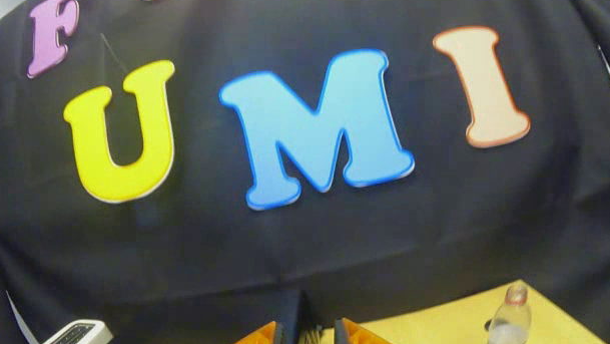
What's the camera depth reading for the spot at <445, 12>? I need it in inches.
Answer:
23.3 in
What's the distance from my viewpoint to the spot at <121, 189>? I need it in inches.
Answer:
24.3 in
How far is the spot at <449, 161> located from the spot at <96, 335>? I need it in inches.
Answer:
34.3 in
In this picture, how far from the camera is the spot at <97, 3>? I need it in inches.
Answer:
23.5 in
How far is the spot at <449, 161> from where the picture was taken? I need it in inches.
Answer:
24.3 in
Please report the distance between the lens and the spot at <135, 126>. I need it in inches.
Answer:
24.2 in
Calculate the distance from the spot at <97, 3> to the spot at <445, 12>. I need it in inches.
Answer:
33.8 in
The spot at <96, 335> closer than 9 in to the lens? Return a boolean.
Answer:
false
